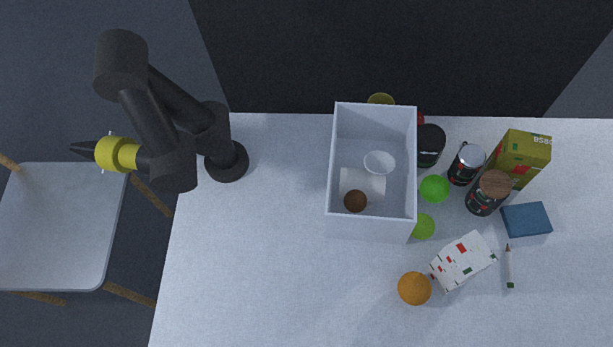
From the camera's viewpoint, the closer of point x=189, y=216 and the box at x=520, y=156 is the box at x=520, y=156.
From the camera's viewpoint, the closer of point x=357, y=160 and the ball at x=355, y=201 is the ball at x=355, y=201.
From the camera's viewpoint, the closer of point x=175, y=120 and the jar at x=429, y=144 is point x=175, y=120.
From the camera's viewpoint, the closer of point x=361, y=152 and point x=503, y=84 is point x=361, y=152.
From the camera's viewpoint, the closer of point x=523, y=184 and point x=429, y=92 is point x=523, y=184.
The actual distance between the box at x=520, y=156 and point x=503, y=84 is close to 60.6 cm.
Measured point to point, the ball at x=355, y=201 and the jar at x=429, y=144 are 25.1 cm apart.
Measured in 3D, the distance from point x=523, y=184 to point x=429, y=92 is 57.4 cm.
